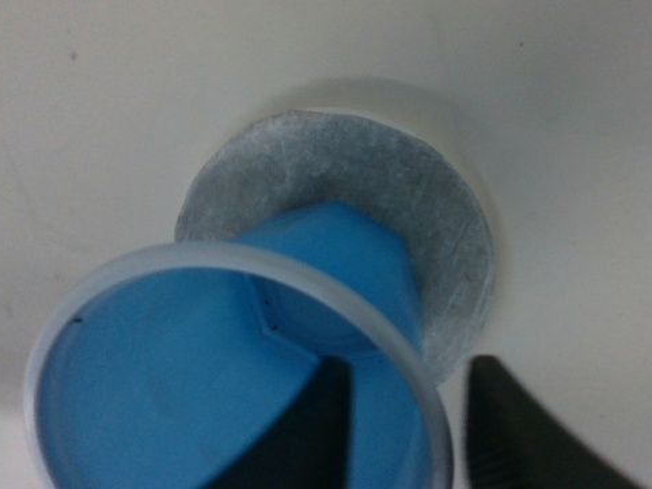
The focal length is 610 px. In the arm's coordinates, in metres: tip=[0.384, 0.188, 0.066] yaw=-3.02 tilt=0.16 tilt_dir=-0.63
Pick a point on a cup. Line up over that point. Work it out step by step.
Cup: at (196, 367)
Spot straight below the gripper: (414, 325)
Gap right in the image ≈ -0.057 m
Gap up in the image ≈ -0.010 m
Image right, in the arm's axes = (cos(yaw), sin(yaw)) = (cos(-3.02), sin(-3.02)) = (-0.993, -0.121)
Image up, in the arm's axes = (-sin(yaw), cos(yaw)) = (0.121, -0.993)
Move = gap right · image right + gap up · image up = -0.057 · (-0.993, -0.121) + (-0.010) · (0.121, -0.993) = (0.055, 0.017) m
Target = tip + move = (0.384, 0.188) + (0.055, 0.017) = (0.439, 0.205) m
Distance to move = √(0.055² + 0.017²) = 0.058 m
Lined up already (within 0.02 m)? 0.058 ≥ 0.02, so no
